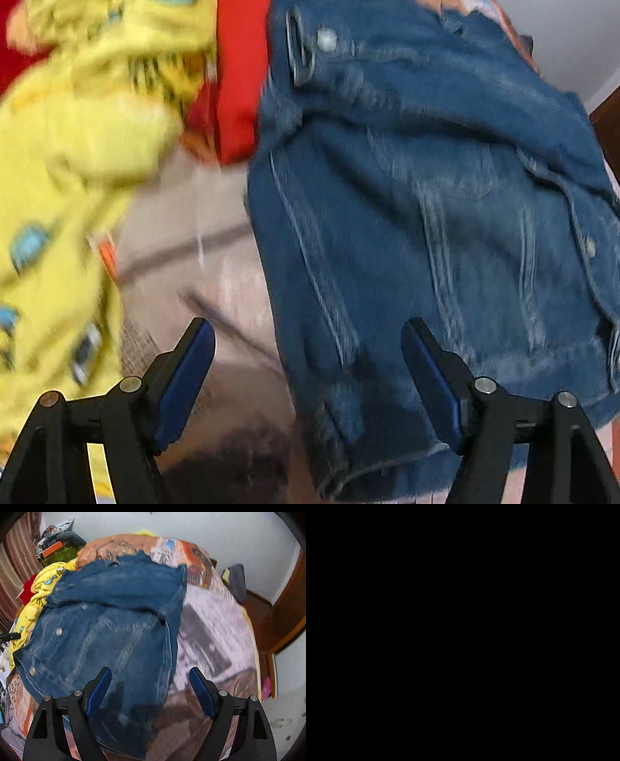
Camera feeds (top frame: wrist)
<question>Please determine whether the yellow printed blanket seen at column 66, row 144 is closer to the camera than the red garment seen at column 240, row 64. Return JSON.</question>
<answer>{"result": true}</answer>
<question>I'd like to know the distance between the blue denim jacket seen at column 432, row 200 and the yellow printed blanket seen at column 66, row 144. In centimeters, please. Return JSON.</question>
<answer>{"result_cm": 24.8}</answer>
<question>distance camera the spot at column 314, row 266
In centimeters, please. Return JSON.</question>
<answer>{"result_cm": 16.8}</answer>
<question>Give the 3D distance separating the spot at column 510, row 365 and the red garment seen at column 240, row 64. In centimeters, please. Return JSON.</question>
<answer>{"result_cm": 29.2}</answer>
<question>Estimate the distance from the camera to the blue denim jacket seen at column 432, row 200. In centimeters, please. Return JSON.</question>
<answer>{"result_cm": 18.1}</answer>
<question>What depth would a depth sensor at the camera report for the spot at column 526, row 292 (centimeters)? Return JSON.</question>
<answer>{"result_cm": 16.5}</answer>
